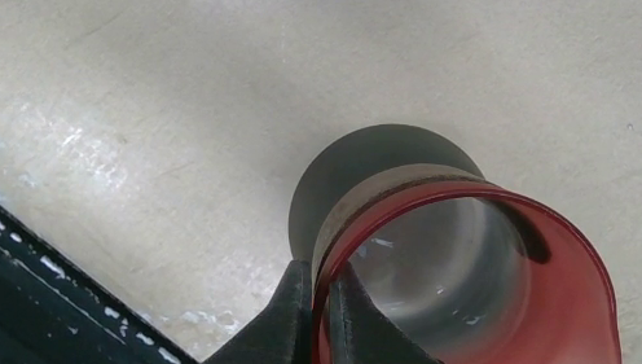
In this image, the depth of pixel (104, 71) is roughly 26.0 centimeters.
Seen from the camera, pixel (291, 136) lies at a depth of 26.4 centimeters.
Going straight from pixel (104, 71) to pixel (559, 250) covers 20.8 centimeters.
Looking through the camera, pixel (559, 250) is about 15.5 centimeters away.
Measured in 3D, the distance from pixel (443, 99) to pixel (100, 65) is 15.8 centimeters.
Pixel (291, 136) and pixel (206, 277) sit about 8.0 centimeters from each other.
